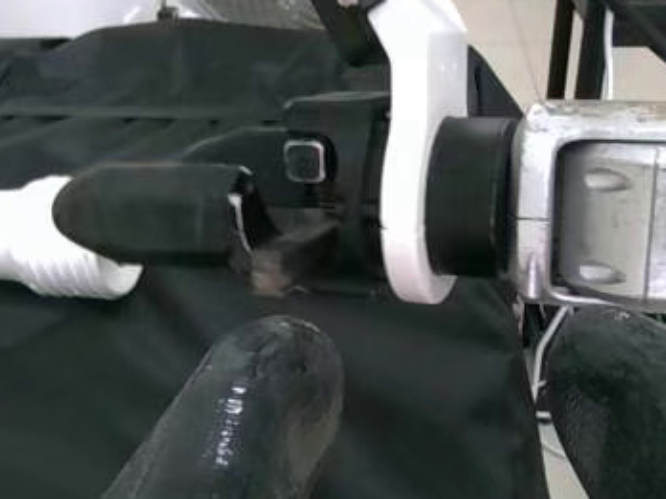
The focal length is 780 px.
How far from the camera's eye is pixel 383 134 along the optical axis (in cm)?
19.5

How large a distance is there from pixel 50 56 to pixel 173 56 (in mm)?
81

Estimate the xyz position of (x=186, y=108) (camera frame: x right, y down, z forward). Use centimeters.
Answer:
(-8.9, -8.5, 47.7)

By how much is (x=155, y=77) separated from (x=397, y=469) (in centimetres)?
36.5

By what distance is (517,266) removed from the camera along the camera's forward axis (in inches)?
7.73

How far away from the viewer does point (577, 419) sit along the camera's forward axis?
0.090 m

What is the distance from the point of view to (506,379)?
0.249 m

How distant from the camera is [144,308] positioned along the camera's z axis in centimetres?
28.5

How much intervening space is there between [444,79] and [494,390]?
0.102 meters

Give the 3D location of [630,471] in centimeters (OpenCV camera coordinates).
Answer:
(3.0, 2.2, 7.6)

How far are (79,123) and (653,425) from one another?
431 mm

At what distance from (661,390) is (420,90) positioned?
5.10 inches

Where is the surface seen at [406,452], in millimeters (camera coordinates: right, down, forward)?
(21, 59, 225)

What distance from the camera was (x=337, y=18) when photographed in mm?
198

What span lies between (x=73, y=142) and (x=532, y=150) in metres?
0.310

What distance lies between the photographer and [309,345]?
0.089 meters

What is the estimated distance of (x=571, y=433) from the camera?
0.093 m

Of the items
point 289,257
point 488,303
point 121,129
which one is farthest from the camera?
point 121,129

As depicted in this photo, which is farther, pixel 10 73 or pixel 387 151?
pixel 10 73

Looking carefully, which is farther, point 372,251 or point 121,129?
point 121,129

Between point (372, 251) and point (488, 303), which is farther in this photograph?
point (488, 303)

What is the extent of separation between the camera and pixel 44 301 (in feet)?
0.955

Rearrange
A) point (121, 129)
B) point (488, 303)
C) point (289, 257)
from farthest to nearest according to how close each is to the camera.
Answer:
point (121, 129) > point (488, 303) > point (289, 257)
